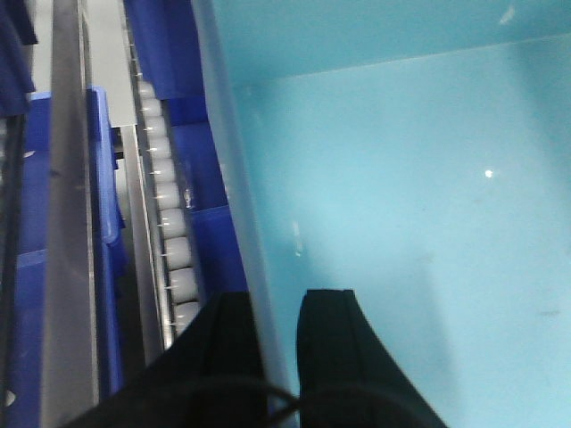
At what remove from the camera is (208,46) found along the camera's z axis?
12.8 centimetres

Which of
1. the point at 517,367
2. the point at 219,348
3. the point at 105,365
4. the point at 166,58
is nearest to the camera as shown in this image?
the point at 219,348

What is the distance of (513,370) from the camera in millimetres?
193

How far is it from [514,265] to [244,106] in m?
0.152

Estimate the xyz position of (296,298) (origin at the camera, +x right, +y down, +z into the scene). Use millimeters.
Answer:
(10, 51, 214)

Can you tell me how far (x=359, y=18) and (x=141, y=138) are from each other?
13.91 inches

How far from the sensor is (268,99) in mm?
231

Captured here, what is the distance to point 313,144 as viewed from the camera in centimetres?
21.9

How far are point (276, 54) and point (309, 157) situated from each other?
5.5cm

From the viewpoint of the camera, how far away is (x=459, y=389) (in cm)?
19.3

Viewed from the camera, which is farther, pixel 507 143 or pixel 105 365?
pixel 105 365

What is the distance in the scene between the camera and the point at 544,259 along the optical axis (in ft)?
0.672

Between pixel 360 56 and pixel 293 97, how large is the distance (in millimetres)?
39

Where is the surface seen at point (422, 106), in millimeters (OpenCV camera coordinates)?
(72, -43, 216)

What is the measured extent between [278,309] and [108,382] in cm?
18.2

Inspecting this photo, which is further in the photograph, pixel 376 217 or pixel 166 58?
pixel 166 58

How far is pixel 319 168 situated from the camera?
0.216 m

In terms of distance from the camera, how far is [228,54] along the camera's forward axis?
0.228m

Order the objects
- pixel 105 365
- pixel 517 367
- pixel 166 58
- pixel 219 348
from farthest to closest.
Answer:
pixel 166 58, pixel 105 365, pixel 517 367, pixel 219 348

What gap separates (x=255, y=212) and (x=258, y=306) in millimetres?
132

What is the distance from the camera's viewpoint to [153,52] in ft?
1.487

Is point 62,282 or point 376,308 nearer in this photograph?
point 376,308

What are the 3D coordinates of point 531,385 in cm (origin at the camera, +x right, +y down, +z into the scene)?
(11.0, 8.2, 19.0)
